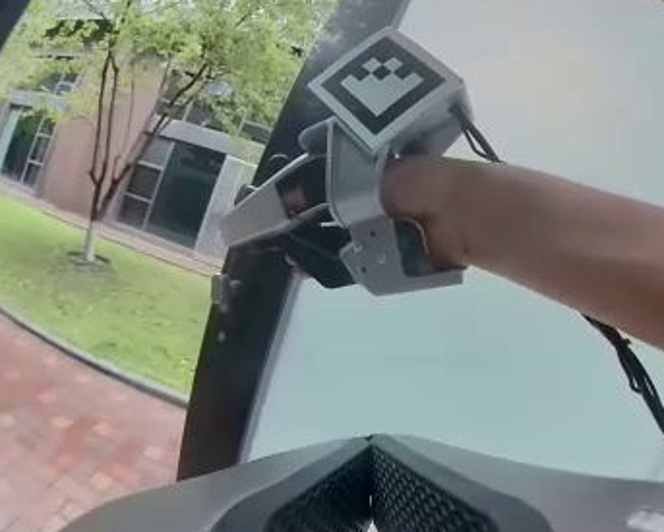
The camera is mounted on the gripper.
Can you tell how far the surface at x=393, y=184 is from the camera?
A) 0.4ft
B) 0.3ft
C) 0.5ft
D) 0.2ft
C)
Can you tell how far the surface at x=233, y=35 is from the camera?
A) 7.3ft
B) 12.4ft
A)
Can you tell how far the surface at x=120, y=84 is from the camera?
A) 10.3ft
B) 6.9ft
A)
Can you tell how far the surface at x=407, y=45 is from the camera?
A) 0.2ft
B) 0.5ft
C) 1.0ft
B)
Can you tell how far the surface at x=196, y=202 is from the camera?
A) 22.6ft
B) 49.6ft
A)
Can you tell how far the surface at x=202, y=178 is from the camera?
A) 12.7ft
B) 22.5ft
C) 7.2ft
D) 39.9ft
B)
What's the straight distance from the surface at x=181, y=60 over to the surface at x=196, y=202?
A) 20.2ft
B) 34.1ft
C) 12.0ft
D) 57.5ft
C)
